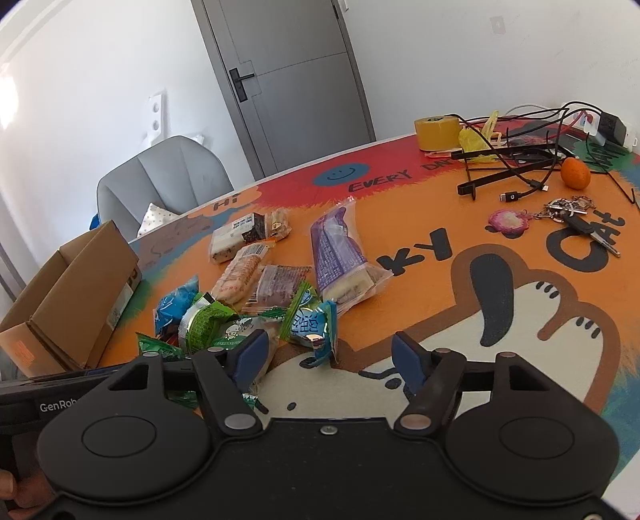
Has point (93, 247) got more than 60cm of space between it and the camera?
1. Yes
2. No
2
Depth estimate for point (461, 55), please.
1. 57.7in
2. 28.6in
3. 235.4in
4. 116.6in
2
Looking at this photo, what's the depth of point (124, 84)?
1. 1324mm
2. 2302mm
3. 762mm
1
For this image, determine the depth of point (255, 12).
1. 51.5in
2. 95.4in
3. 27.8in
1
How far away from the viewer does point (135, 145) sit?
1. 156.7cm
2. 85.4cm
1
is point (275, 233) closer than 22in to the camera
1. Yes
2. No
1
